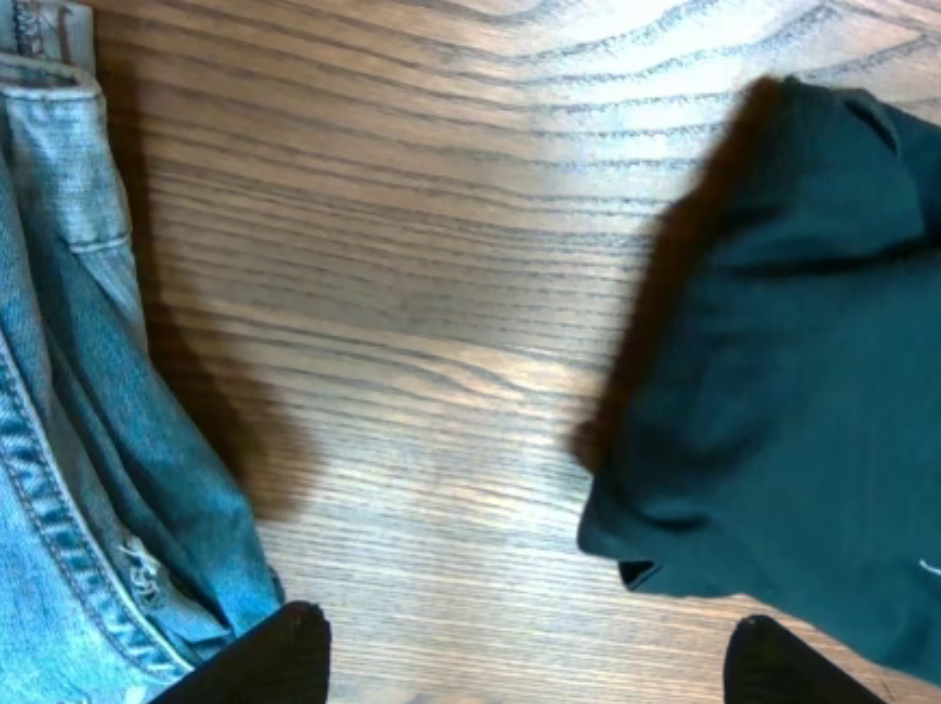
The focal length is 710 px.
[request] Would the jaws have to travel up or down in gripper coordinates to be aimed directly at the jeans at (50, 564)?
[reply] down
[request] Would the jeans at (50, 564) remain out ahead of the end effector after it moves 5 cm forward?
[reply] yes
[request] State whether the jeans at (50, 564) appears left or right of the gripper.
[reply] left
